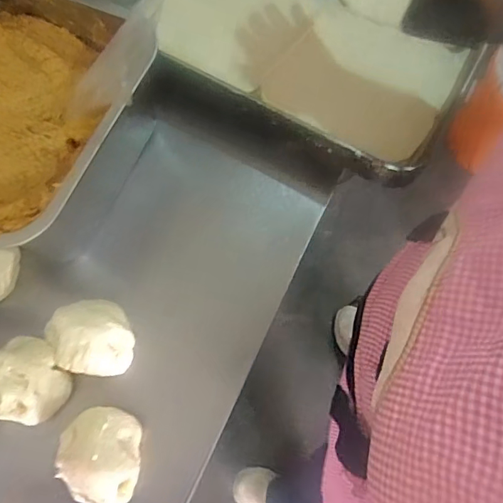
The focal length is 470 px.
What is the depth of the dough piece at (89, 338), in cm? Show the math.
Edges: (44, 338), (135, 338)
True span: about 9.1 cm
Apparent span = 135 - 44 = 91 px
Distance from the camera = focal length * true span / apparent span = 470 * 9.1 / 91 = 47.0 cm
